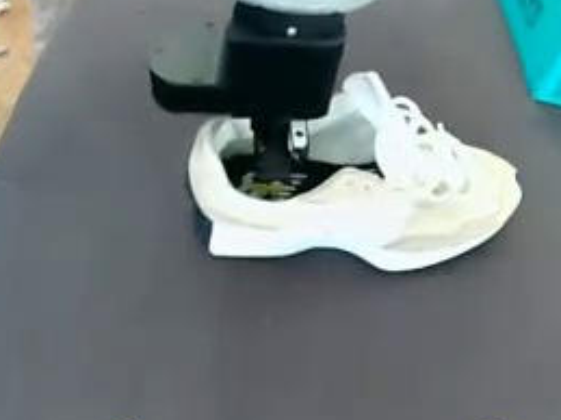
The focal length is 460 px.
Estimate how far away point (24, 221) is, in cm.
40.4
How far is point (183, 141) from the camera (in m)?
0.440
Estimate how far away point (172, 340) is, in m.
0.372
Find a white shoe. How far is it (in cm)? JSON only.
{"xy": [440, 195], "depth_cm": 34.4}
